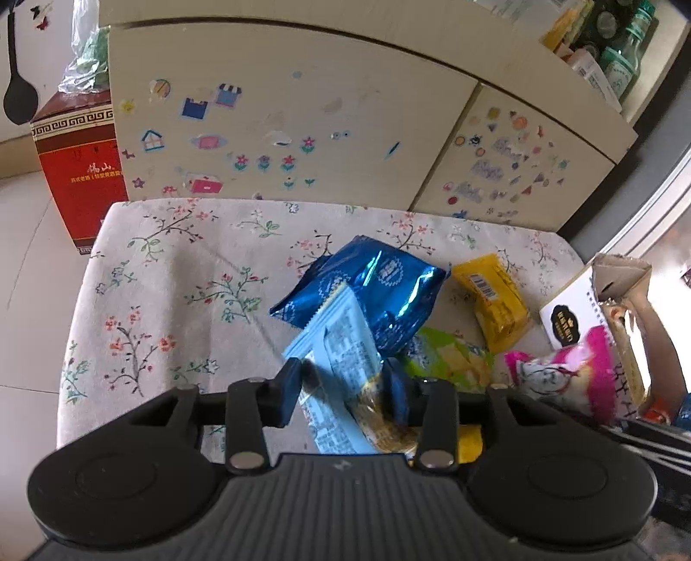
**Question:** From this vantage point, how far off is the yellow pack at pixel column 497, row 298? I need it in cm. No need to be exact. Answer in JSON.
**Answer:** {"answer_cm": 24}

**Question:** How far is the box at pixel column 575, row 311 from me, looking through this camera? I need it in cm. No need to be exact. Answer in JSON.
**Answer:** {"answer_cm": 22}

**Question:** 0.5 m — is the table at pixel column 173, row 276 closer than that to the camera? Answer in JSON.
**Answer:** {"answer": true}

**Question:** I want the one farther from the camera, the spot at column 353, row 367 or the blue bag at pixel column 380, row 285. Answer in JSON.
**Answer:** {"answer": "blue bag at pixel column 380, row 285"}

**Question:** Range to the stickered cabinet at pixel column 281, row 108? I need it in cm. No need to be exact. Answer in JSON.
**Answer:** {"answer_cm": 19}

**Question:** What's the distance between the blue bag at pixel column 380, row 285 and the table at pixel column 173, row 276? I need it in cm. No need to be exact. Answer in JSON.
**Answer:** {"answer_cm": 14}

